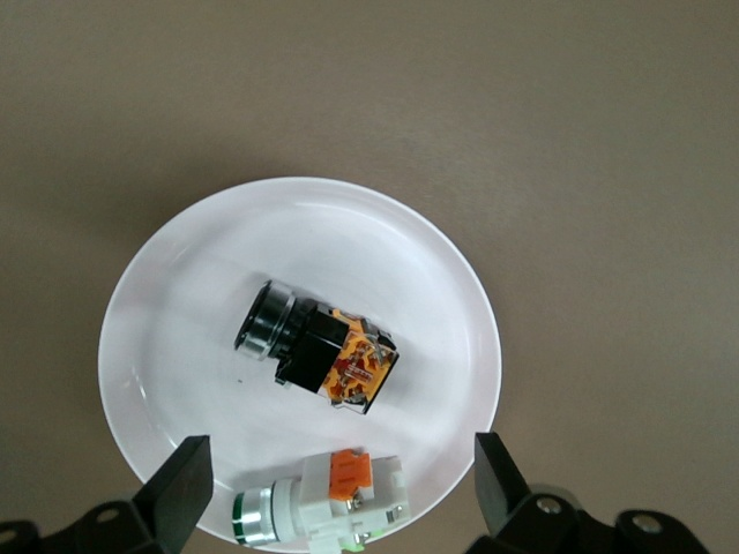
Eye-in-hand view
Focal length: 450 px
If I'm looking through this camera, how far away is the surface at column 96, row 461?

0.225 meters

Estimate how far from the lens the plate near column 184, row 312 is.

0.210 meters

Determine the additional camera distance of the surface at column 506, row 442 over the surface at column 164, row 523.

0.122 meters

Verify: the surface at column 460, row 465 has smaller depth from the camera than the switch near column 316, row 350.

No

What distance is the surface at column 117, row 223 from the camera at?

0.205 meters

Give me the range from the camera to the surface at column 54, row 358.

0.214 meters

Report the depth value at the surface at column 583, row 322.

0.227 meters

